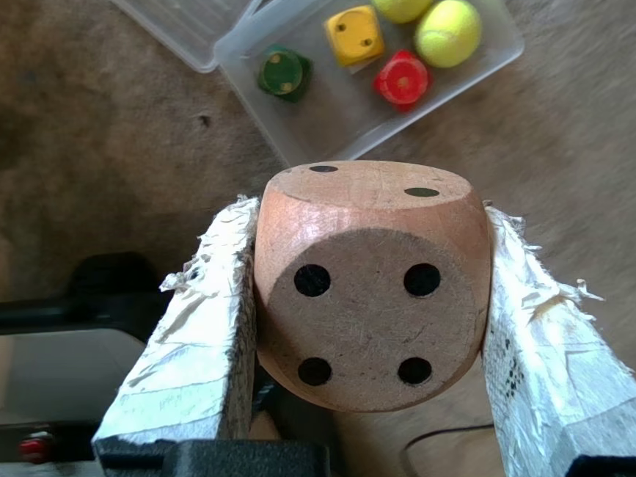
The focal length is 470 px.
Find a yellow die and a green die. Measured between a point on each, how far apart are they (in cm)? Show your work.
Yellow die: at (355, 38), depth ≈ 49.4 cm
Green die: at (283, 78), depth ≈ 51.1 cm
Offset in the image plane ≈ 8.6 cm
Depth offset = 51.1 − 49.4 = 1.7 cm
Distance = √(offset in the image plane² + depth offset²) = √(8.6² + 1.7²) = 8.8 cm
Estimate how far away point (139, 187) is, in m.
0.62
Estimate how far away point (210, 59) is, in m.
0.56
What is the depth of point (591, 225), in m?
0.58
